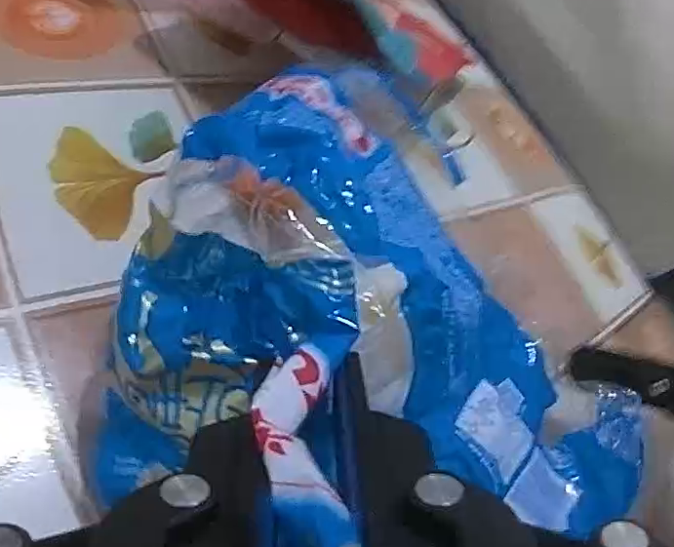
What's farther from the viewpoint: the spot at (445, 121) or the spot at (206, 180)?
the spot at (445, 121)
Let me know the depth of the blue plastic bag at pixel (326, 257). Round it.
approximately 0.12m
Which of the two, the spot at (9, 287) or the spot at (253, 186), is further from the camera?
the spot at (9, 287)
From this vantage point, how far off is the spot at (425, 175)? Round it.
approximately 0.33m
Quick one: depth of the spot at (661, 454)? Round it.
approximately 0.32m
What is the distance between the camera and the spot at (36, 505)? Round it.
approximately 0.15m
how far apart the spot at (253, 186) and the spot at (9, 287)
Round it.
approximately 0.10m
